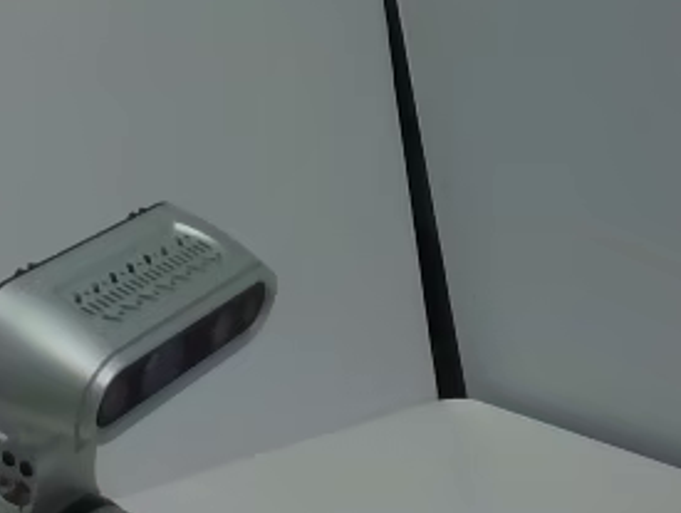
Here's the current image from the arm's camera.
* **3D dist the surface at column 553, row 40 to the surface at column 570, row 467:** 23.1 cm
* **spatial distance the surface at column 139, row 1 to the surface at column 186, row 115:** 7.3 cm
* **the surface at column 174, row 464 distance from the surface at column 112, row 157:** 19.1 cm
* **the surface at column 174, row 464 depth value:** 90.8 cm
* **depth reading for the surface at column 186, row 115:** 87.6 cm
